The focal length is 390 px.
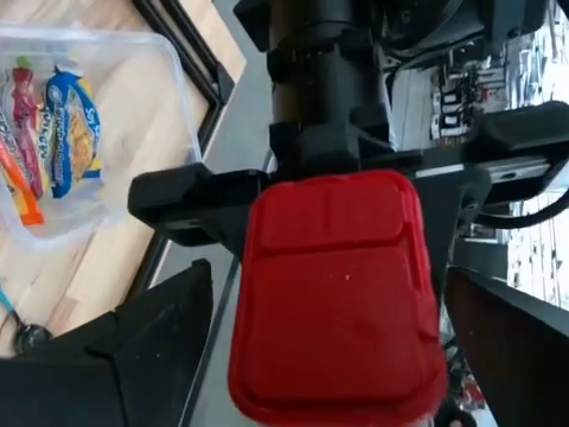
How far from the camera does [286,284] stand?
3.74 inches

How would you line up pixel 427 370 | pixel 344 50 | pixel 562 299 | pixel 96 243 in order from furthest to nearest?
pixel 562 299, pixel 96 243, pixel 344 50, pixel 427 370

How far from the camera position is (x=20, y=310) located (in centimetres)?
47.0

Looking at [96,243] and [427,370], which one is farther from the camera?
[96,243]

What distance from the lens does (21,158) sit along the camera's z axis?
1.222ft

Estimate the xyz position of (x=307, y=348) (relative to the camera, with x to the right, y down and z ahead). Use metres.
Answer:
(0.005, 0.030, 0.086)

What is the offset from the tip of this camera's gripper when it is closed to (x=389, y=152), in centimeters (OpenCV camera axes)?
(3.0, -4.5, 5.1)

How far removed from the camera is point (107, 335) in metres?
0.066

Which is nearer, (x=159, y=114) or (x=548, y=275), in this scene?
(x=159, y=114)

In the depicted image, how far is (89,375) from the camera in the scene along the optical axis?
0.054 metres

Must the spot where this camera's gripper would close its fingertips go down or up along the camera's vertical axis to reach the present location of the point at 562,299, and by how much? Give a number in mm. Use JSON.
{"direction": "down", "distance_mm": 859}

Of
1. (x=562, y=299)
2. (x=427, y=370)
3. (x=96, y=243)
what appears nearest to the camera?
(x=427, y=370)

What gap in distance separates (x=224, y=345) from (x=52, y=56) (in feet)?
6.927

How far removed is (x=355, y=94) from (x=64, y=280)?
19.56 inches

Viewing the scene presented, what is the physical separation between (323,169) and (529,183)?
0.305 ft

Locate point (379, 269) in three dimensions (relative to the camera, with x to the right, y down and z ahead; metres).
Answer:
(0.023, 0.014, 0.092)

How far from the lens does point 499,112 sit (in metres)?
0.141

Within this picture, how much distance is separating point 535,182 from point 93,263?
1.814 feet

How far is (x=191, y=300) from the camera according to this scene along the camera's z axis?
89mm

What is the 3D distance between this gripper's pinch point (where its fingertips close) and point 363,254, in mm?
17

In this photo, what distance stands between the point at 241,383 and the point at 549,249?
4878 millimetres

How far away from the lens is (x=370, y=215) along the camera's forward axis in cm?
10.1

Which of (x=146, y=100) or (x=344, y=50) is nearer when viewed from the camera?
(x=344, y=50)

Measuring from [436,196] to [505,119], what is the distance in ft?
0.124

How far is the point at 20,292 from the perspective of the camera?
47.0 centimetres

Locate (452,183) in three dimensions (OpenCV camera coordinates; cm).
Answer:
(6.3, -1.1, 14.4)

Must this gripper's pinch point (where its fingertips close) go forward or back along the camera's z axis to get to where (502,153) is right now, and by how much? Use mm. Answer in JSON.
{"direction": "forward", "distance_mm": 32}
